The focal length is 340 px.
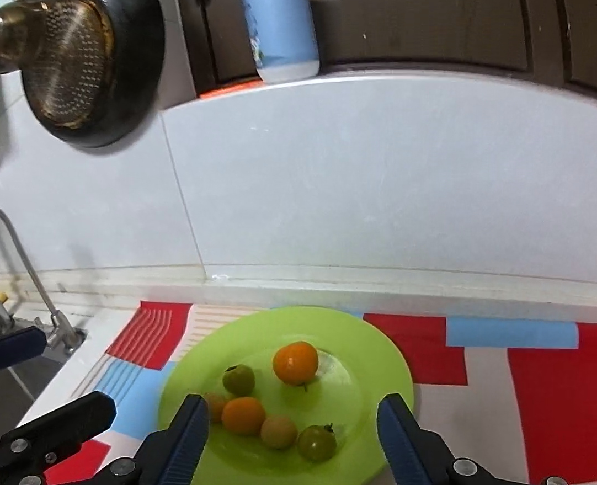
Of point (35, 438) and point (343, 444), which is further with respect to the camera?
point (343, 444)

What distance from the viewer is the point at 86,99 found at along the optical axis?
271 millimetres

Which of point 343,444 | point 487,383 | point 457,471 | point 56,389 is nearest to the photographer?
point 457,471

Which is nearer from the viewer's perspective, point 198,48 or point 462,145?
point 462,145

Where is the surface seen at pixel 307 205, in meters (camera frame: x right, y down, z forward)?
(0.008, -0.035, 0.322)

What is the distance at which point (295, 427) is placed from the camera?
221mm

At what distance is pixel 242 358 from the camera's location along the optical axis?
31.3cm

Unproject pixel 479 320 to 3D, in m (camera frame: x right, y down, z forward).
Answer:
(0.183, 0.071, 0.301)

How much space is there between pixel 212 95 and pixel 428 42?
0.711 feet

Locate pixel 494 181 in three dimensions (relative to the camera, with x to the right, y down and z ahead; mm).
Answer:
(170, -61, 261)

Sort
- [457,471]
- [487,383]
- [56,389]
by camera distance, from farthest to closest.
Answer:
[56,389] > [487,383] > [457,471]

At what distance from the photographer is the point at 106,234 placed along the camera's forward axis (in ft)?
1.337

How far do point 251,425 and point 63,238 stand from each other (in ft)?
1.371

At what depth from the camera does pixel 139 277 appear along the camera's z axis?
1.386 feet

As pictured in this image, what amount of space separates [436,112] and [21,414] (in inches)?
22.27

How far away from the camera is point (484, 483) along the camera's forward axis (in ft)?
0.187

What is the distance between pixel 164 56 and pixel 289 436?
35.1cm

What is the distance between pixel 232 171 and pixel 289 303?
5.94 inches

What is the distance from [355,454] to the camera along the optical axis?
0.202 meters

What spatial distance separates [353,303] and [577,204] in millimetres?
253

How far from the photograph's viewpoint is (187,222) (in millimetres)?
365

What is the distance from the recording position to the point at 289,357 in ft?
0.884

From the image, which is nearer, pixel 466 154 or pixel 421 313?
pixel 466 154
